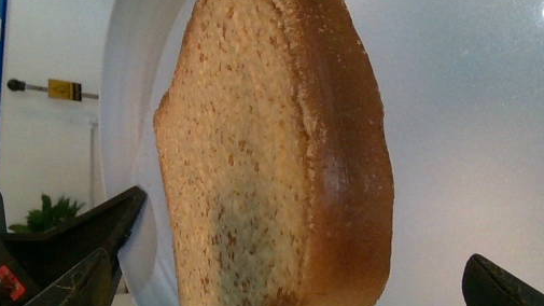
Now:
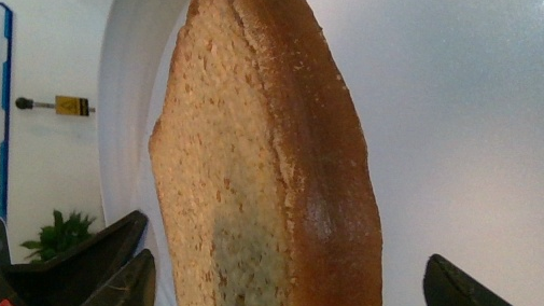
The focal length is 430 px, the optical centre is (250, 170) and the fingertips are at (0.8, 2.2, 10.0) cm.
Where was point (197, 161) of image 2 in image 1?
[209, 128]
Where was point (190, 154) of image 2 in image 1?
[200, 123]
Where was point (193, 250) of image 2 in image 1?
[198, 217]
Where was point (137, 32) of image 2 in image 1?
[146, 9]
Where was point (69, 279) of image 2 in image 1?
[67, 250]
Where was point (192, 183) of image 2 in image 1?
[201, 151]
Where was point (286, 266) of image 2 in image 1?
[304, 213]
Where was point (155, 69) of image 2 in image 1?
[161, 48]
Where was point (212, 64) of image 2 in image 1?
[233, 30]
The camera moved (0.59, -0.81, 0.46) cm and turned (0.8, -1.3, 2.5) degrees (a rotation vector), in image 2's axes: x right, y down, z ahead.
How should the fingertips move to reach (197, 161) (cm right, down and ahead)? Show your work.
Match in image 1: (209, 128)
Lens distortion: small
Without the rotation = (209, 128) rotated by (-0.8, 1.3, -2.5) degrees = (217, 136)
Parallax in y = 136 - 161 = -25 px
Pixels from centre = 136 - 170 = -34 px
Depth = (focal length * move down - pixels from centre * move ahead) / parallax = (430 * (-0.81) - (-34) * 0.46) / (-25) = (-348.3 - (-15.64)) / (-25) = -332.66 / (-25) = 13.3 cm
Right of the camera = (x - centre x) * depth / focal length = (197 - 250) * 13.3 / 430 = -1.6 cm
Down from the camera = (y - centre y) * depth / focal length = (161 - 170) * 13.3 / 430 = -0.3 cm
From the fingertips = (right, down, depth) - fingertips = (-1.6, -0.3, 13.3) - (0.8, 2.2, 10.0) = (-2.4, -2.5, 3.3) cm
Is that point where the fingertips would close? no
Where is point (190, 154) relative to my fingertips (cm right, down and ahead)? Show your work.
Match in image 1: (200, 123)
Lens distortion: small
Without the rotation = (200, 123) rotated by (-0.8, 1.3, -2.5) degrees = (208, 131)
Parallax in y = 131 - 154 = -23 px
Pixels from centre = 131 - 170 = -39 px
Depth = (focal length * move down - pixels from centre * move ahead) / parallax = (430 * (-0.81) - (-39) * 0.46) / (-23) = (-348.3 - (-17.94)) / (-23) = -330.36 / (-23) = 14.4 cm
Right of the camera = (x - centre x) * depth / focal length = (190 - 250) * 14.4 / 430 = -2.0 cm
Down from the camera = (y - centre y) * depth / focal length = (154 - 170) * 14.4 / 430 = -0.5 cm
From the fingertips = (right, down, depth) - fingertips = (-2.0, -0.5, 14.4) - (0.8, 2.2, 10.0) = (-2.8, -2.7, 4.4) cm
Is that point where the fingertips would close? no
